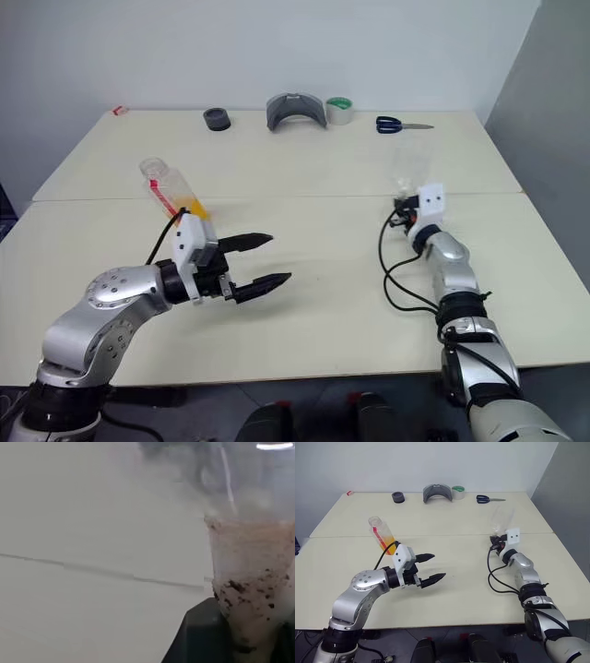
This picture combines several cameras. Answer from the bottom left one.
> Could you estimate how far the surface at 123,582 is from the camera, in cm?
Around 22.7 centimetres.
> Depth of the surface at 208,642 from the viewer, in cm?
I'd estimate 7.3 centimetres.
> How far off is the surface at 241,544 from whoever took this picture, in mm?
It's about 70 millimetres away.
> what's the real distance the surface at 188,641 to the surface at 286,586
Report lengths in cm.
About 1.9 centimetres apart.
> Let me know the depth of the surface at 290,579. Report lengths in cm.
Roughly 7.2 centimetres.
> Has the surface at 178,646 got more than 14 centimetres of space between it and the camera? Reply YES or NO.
NO
